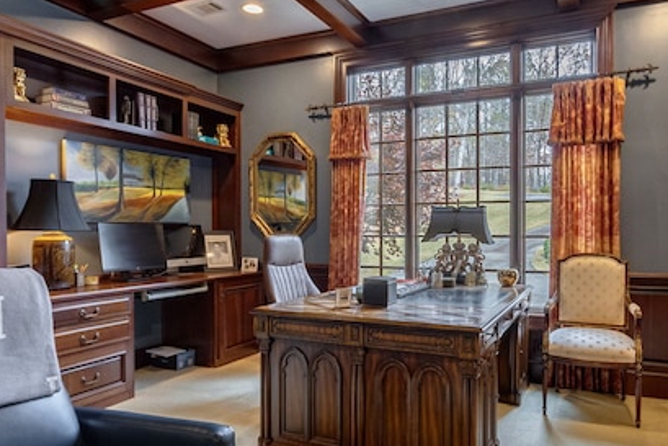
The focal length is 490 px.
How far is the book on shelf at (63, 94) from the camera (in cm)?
355.3
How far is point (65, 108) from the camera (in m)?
3.585
